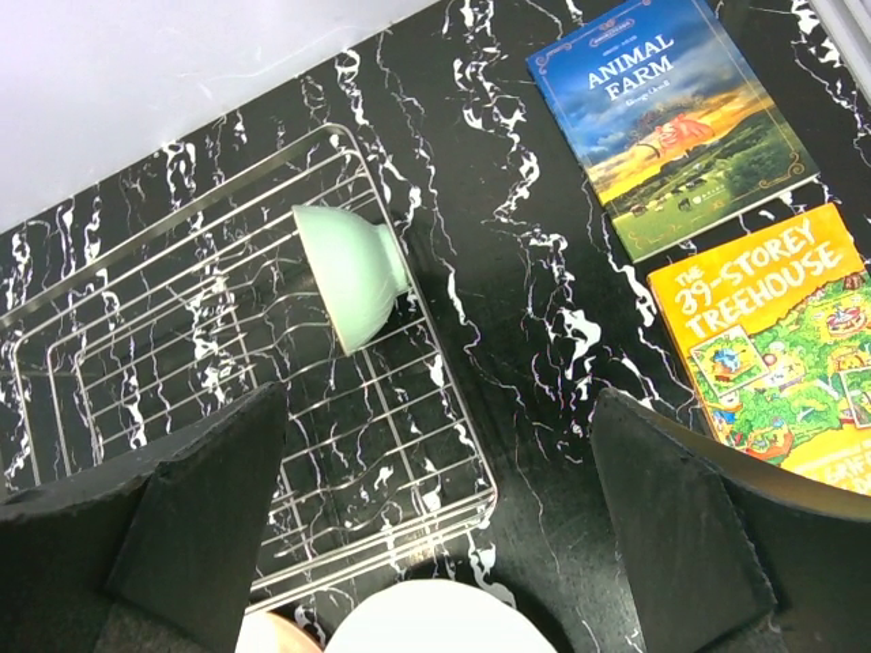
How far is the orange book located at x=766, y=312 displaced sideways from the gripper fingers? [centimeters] 23.3 centimeters to the right
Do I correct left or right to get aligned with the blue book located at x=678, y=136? Right
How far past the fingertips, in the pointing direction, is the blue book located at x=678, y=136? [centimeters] Around 31.0 centimeters
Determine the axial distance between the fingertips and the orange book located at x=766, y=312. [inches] Around 6.7 inches
